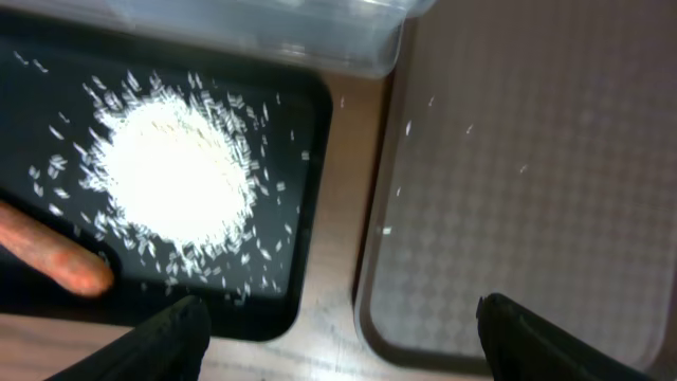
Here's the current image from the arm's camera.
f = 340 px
Query: What lateral offset do the fingertips have to make up to be aligned with the brown tray at <525, 201>? Roughly is fine.
Result: 158 millimetres to the right
Query: Am I to the right of the black tray at <78, 52>, meaning I should slide left? Answer yes or no.
Result: Yes
Query: from the fingertips, is the orange stick under 100 millimetres away
Answer yes or no.
Result: No
Query: Question for the scene: gripper goes 270 millimetres ahead in its facing direction — is the black tray at <78, 52> still beyond it? Answer yes or no.
Result: No
Query: Along the approach direction, how far is the brown tray at <525, 201> past the fingertips? Roughly is fine.
Result: 189 millimetres
